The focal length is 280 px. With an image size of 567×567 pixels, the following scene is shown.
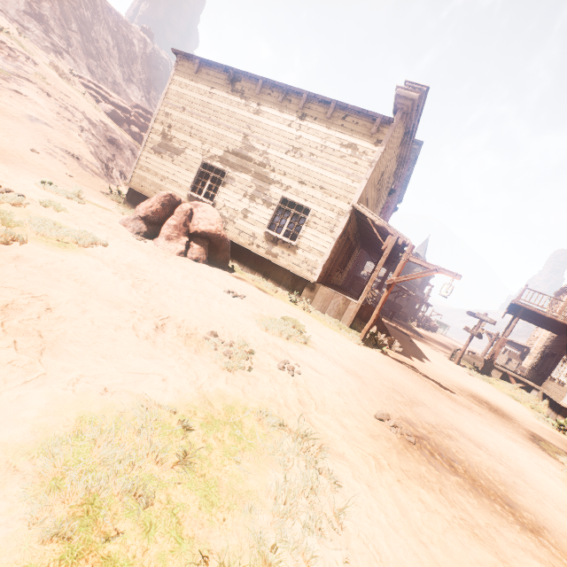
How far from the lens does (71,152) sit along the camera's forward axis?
53.2ft

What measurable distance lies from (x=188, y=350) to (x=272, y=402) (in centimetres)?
118

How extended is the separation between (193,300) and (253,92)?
10180mm

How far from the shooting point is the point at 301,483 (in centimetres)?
214

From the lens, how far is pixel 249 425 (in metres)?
2.62

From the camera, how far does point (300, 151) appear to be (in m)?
10.8

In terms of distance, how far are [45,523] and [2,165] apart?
11.7 meters

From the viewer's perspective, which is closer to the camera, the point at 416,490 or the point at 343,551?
the point at 343,551

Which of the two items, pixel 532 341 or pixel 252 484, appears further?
pixel 532 341

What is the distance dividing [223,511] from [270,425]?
96 centimetres

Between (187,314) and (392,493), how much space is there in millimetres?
3465

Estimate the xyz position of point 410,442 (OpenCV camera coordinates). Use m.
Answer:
(1.75, 2.18, 3.89)

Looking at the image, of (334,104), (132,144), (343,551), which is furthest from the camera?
(132,144)

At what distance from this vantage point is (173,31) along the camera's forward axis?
7606 centimetres

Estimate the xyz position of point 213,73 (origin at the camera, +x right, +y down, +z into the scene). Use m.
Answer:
(-2.95, -8.93, 12.03)

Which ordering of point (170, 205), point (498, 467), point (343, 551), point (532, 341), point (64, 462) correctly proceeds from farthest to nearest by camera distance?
point (532, 341)
point (170, 205)
point (498, 467)
point (343, 551)
point (64, 462)

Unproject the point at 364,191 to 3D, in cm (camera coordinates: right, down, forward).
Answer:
(308, -348, 1076)

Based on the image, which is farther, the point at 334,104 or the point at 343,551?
the point at 334,104

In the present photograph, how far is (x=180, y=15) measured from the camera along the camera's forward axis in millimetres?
76125

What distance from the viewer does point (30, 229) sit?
4.72 metres

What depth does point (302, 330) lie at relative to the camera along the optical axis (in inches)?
270

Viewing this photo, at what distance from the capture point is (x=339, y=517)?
1.95 m

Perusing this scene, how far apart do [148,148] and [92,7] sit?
186ft
